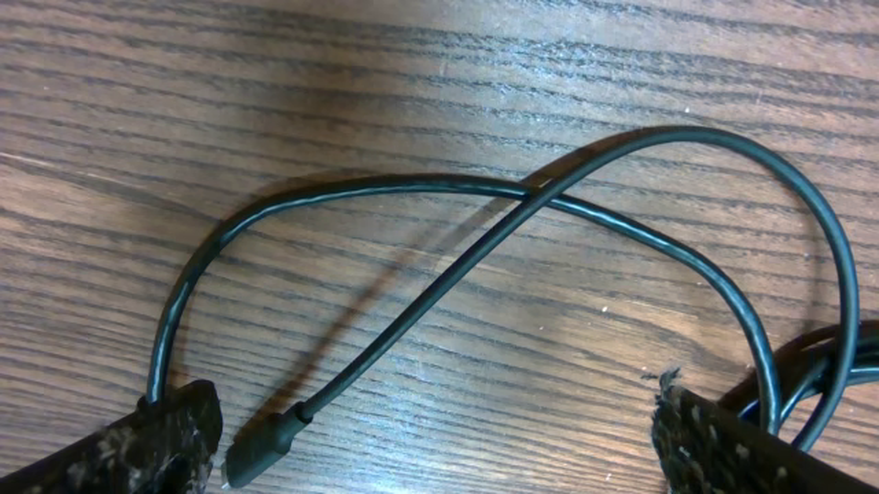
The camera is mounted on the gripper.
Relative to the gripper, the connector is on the left.
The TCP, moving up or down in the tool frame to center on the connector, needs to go 3.8 centimetres down.
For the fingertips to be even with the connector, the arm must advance 2.0 centimetres.
